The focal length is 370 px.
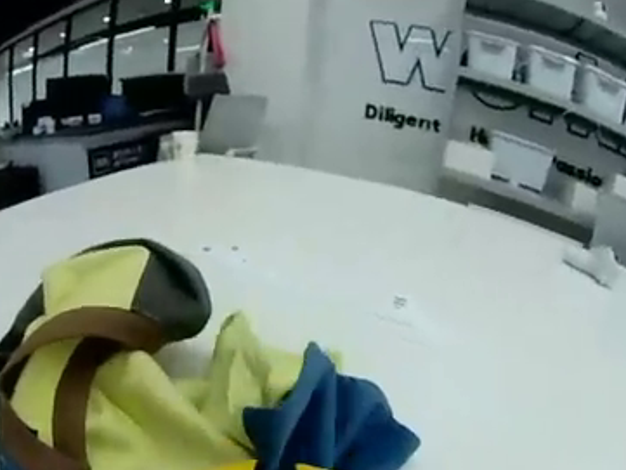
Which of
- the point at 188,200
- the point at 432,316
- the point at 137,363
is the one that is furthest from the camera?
the point at 188,200

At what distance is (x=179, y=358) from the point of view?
0.799 ft

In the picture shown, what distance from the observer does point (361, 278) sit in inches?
16.06

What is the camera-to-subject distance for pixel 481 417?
0.743 ft

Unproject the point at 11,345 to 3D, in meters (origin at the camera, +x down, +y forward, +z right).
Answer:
(0.071, 0.190, -0.216)

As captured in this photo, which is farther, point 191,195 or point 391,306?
point 191,195

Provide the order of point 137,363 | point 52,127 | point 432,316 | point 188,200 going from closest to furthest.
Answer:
point 137,363, point 432,316, point 188,200, point 52,127

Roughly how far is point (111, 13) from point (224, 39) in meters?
2.470

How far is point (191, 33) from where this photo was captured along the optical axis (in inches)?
128.09

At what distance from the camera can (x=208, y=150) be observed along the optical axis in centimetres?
238.9

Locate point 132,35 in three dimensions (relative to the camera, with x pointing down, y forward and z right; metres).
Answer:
(-2.449, 3.486, -1.971)

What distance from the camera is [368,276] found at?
1.358ft

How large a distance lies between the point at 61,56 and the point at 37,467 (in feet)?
18.963

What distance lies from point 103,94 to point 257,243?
281.2 cm

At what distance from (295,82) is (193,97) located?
0.727 meters

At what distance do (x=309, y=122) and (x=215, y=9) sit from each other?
181.5 cm

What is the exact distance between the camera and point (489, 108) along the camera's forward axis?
2.165 meters

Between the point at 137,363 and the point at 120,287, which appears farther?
the point at 120,287

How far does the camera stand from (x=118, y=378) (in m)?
0.153

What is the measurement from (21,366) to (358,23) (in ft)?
8.930

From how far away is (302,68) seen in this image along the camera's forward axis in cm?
230.0

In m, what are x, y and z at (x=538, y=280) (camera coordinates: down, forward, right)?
(0.054, 0.498, 0.356)

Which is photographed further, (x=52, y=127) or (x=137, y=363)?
(x=52, y=127)
